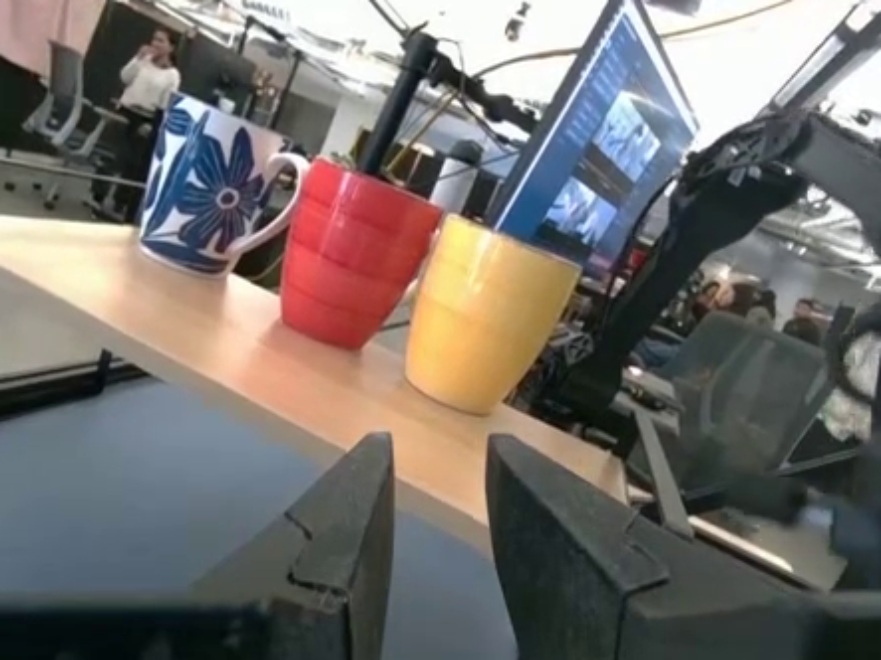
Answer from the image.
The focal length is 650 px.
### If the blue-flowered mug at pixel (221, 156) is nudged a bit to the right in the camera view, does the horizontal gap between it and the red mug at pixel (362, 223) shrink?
yes

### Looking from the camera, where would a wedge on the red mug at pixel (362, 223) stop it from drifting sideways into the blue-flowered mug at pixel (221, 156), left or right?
left

